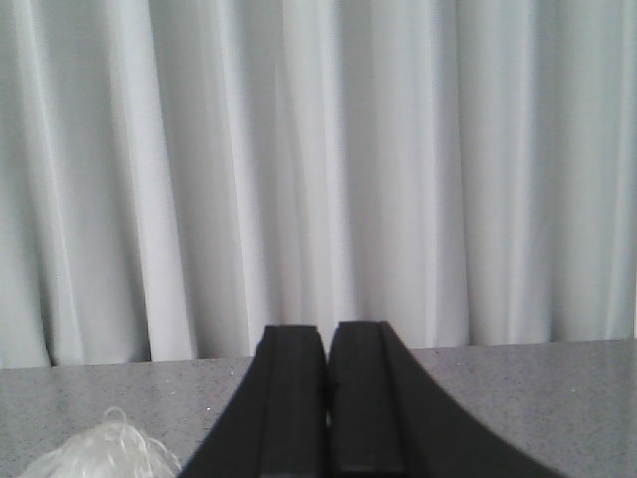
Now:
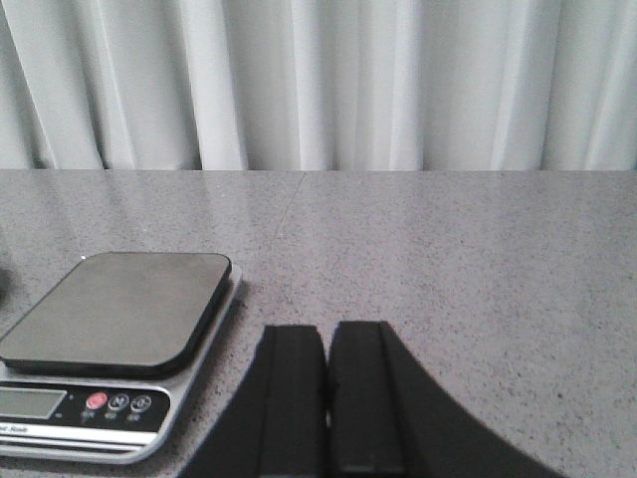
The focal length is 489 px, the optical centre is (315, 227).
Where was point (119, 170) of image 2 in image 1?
[67, 367]
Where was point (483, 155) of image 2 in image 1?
[418, 330]
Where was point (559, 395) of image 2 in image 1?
out of view
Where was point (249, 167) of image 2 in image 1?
[199, 356]
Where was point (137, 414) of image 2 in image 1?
out of view
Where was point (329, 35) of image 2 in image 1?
[273, 235]
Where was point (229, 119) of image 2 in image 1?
[180, 309]
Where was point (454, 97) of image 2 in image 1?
[386, 283]
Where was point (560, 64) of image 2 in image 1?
[471, 254]
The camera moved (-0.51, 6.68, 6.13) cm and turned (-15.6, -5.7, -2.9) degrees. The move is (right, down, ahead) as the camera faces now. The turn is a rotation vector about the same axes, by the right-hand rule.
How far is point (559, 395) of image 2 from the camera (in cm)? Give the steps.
Match in image 1: out of view, so can't triangulate
Depth by eye ≈ 32.5 cm
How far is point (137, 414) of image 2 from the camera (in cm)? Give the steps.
Match in image 1: out of view, so can't triangulate
Depth by eye ≈ 29.6 cm
